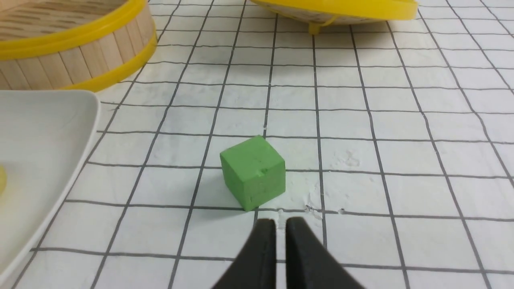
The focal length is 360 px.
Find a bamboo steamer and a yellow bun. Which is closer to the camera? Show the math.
Bamboo steamer: at (77, 43), depth ≈ 34.1 cm
Yellow bun: at (2, 169), depth ≈ 26.2 cm
Comparison: 26.2 < 34.1
Closer to the camera: yellow bun
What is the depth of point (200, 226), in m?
0.254
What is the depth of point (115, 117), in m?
0.345
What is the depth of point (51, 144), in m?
0.311
